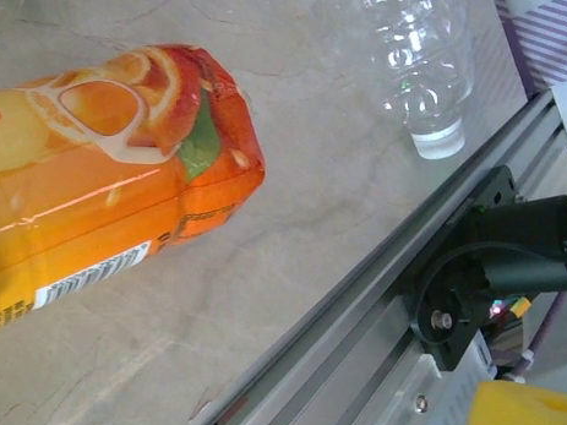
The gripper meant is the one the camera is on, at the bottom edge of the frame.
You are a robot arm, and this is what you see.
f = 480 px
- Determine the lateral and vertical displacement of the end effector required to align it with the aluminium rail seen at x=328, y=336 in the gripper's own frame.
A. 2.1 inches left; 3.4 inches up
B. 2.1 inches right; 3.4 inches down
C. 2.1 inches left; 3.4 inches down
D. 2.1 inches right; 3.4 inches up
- B
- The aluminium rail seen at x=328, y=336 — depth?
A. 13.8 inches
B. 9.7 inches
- B
